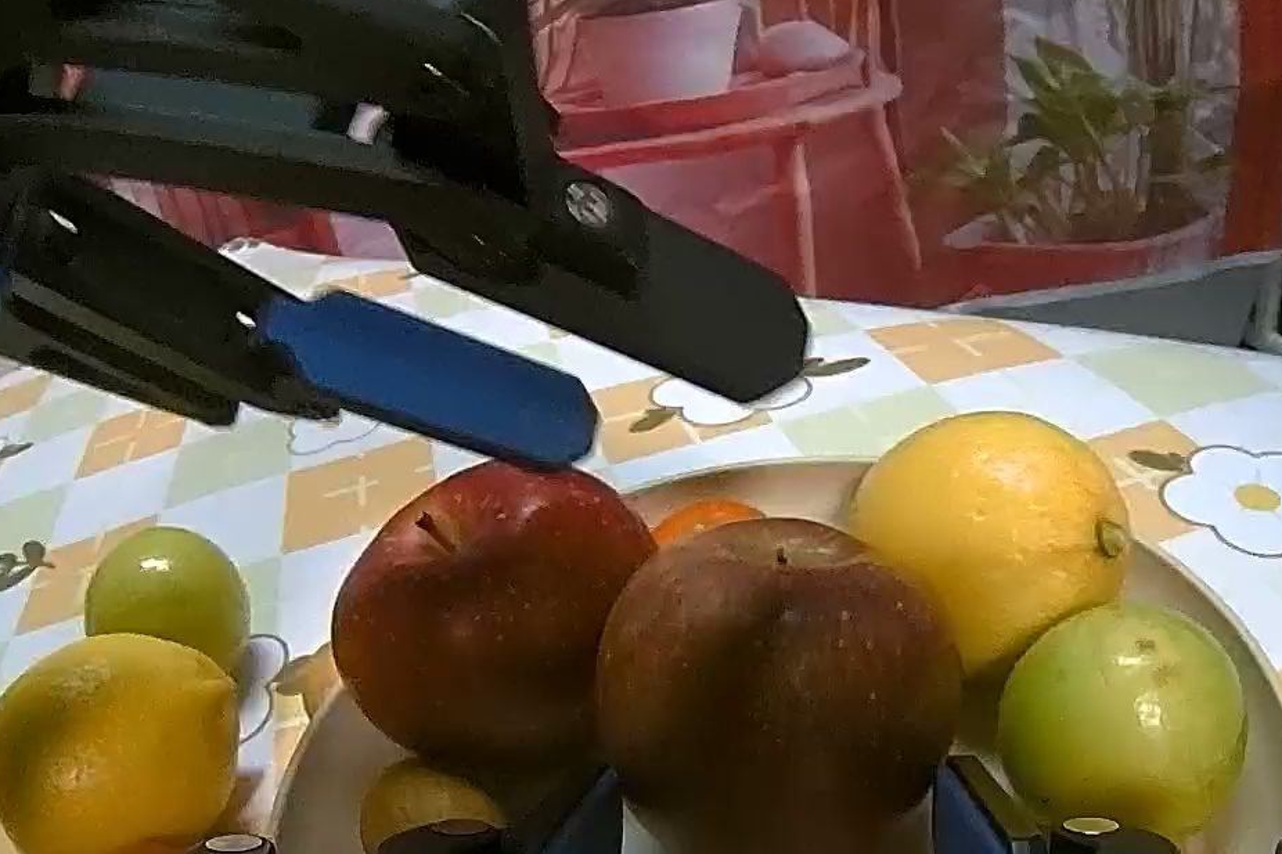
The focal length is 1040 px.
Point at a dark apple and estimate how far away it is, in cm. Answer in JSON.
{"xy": [778, 699], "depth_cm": 12.5}
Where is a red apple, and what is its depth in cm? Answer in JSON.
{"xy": [481, 623], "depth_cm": 18.0}
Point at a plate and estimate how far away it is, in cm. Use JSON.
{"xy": [1277, 720], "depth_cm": 17.0}
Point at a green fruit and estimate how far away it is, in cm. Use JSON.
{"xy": [165, 598], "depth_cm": 22.5}
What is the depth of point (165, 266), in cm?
13.5
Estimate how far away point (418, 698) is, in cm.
18.3
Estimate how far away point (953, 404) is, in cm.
33.0
